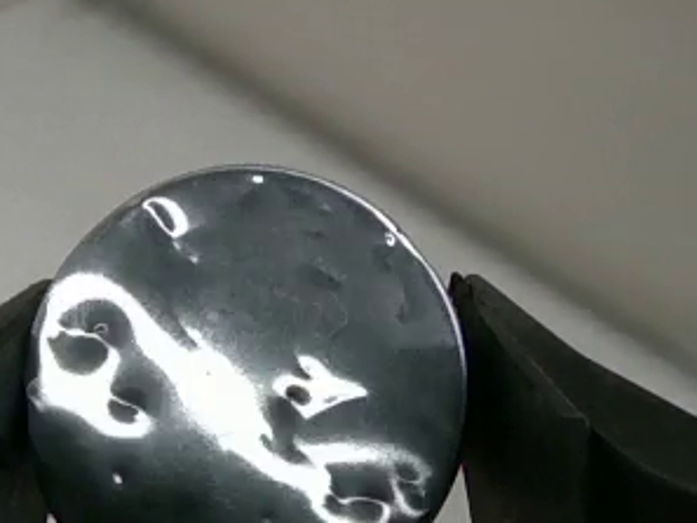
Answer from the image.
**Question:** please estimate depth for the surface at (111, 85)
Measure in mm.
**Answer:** 750

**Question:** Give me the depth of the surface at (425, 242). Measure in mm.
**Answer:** 659

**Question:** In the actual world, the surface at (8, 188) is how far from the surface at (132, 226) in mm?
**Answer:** 585

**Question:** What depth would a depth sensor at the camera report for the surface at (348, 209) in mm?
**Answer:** 129

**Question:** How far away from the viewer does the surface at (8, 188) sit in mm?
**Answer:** 667

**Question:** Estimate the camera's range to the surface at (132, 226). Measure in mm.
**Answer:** 128

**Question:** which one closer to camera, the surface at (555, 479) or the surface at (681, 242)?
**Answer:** surface at (555, 479)

